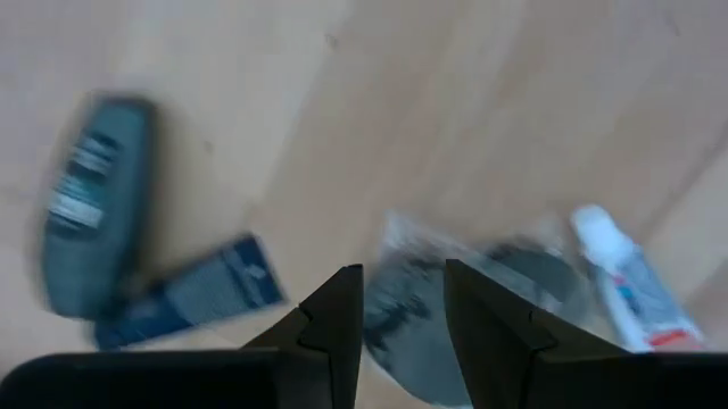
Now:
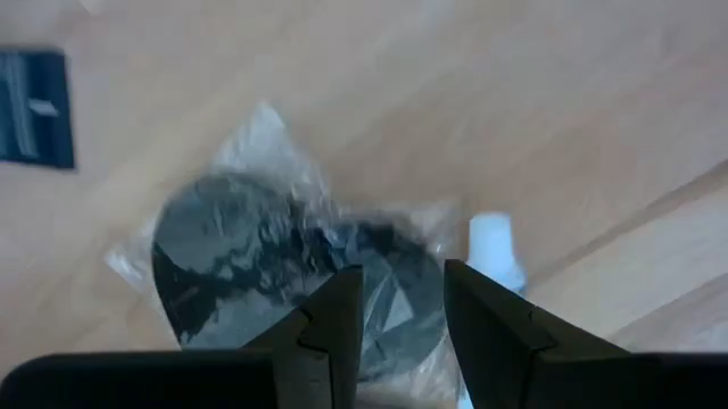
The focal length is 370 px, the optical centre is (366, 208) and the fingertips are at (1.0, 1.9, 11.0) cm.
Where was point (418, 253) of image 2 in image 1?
[542, 257]
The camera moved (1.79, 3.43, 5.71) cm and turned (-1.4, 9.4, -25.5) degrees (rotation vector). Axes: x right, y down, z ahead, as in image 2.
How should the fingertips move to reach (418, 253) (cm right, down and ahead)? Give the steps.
Same point in image 1: (542, 257)
Lens distortion: small
Corrected for the turn = (542, 257) rotated by (1.4, -9.4, 25.5) degrees = (440, 300)
Parallax in y = 300 - 253 = 47 px
Pixels from centre = 300 - 208 = 92 px
Depth = (focal length * move down - pixels from centre * move ahead) / parallax = (370 * 3.43 - 92 * 5.71) / 47 = (1269.1 - 525.32) / 47 = 743.78 / 47 = 15.8 cm
Right of the camera = (x - centre x) * depth / focal length = (418 - 366) * 15.8 / 370 = 2.2 cm
Down from the camera = (y - centre y) * depth / focal length = (253 - 208) * 15.8 / 370 = 1.9 cm
Offset = (right, down, depth) - fingertips = (2.2, 1.9, 15.8) - (1.0, 1.9, 11.0) = (1.2, 0.0, 4.8) cm
Between the fingers? no
